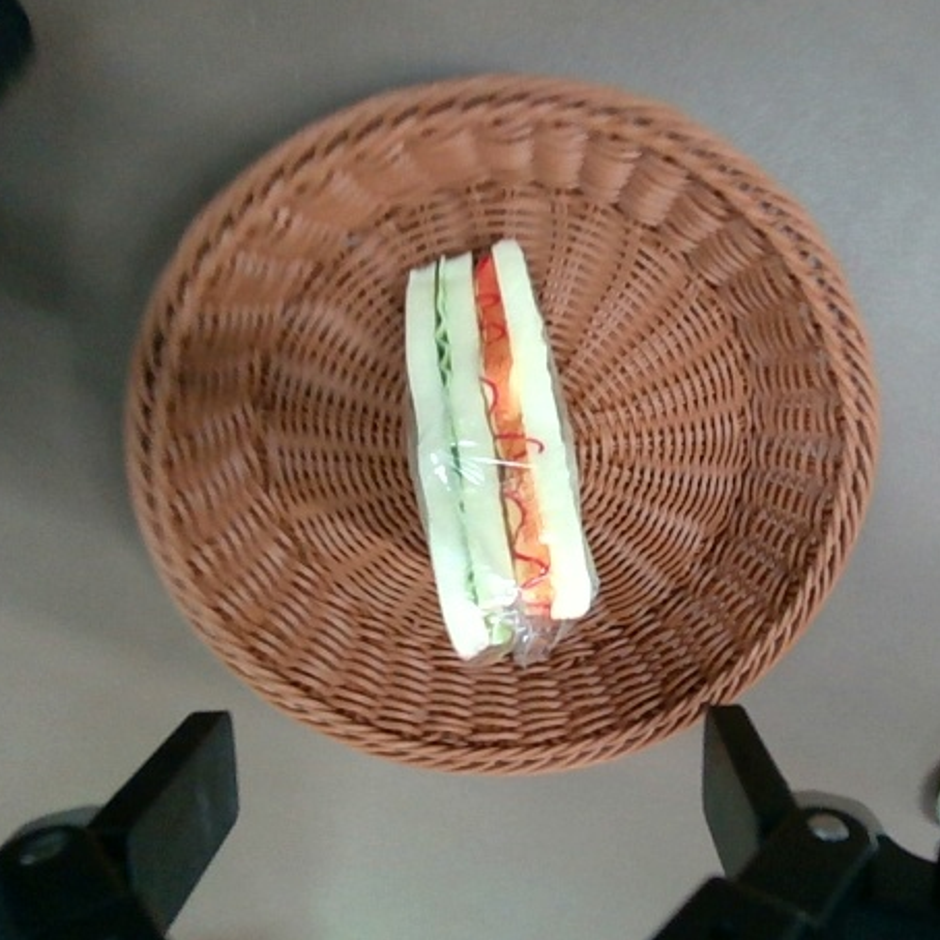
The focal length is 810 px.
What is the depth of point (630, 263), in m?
0.33
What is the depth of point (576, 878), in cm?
47.1
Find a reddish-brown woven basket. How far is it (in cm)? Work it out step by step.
Position in the image: (694, 295)
Edge pixels: (129, 424), (874, 424)
Span in pixels = 874 − 129 = 745 px
Real span ≈ 28.5 cm
Depth = focal length × real span ÷ span in pixels = 810 × 28.5 ÷ 745 = 31.0 cm
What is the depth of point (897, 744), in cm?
46.1
